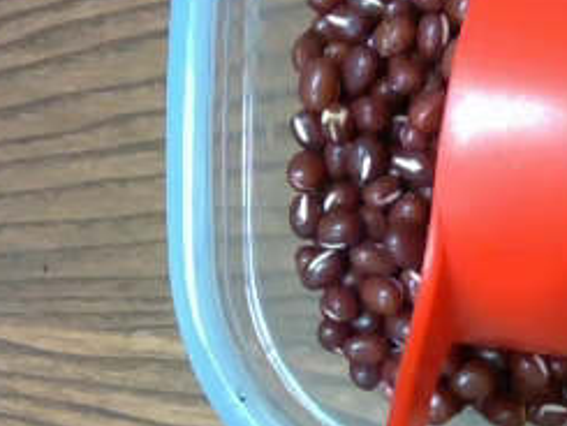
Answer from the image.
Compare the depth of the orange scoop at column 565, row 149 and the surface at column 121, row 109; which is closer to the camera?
The orange scoop at column 565, row 149.
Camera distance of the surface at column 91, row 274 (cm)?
21.9 centimetres.
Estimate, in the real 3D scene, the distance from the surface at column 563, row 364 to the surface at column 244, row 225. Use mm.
57 millimetres.
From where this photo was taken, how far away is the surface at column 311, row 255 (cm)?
13.0 centimetres.
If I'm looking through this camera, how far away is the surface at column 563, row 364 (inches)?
4.7 inches.
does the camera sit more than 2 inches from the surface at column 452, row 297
Yes.
